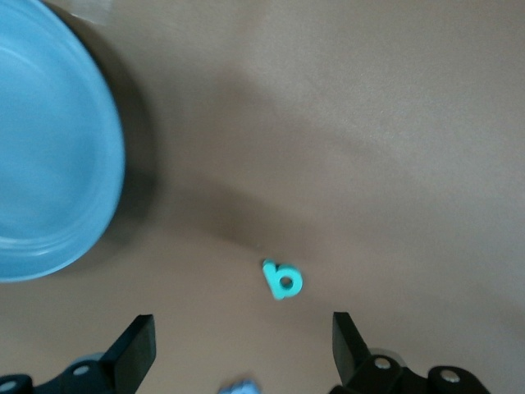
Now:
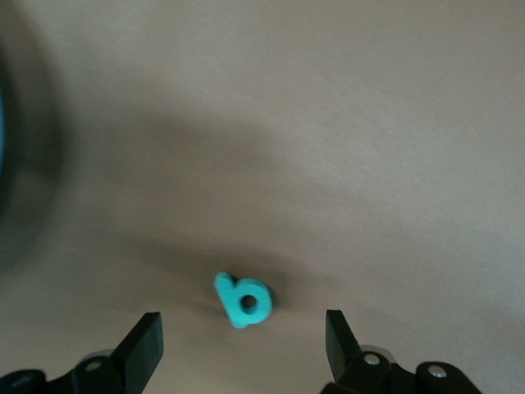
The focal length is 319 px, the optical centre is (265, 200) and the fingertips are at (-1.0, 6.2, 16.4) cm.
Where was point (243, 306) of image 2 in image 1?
[282, 284]
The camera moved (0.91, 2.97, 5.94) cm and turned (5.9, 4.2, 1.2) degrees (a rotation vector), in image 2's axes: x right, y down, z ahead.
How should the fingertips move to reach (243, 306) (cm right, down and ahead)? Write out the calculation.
Same point in image 1: (282, 284)
Lens distortion: small
Without the rotation = (282, 284) rotated by (-5.9, -4.2, -1.2) degrees = (261, 320)
Shift in x = 261 - 243 = 18 px
Pixels from centre = 261 - 265 = -4 px
Depth = (focal length * move right - pixels from centre * move ahead) / shift = (319 * 0.91 - (-4) * 5.94) / 18 = (290.29 - (-23.76)) / 18 = 314.05 / 18 = 17.4 cm
Right of the camera = (x - centre x) * depth / focal length = (243 - 265) * 17.4 / 319 = -1.2 cm
Down from the camera = (y - centre y) * depth / focal length = (306 - 200) * 17.4 / 319 = 5.8 cm
From the fingertips = (right, down, depth) - fingertips = (-1.2, 5.8, 17.4) - (-1.0, 6.2, 16.4) = (-0.2, -0.4, 1.0) cm
Between the fingers? maybe
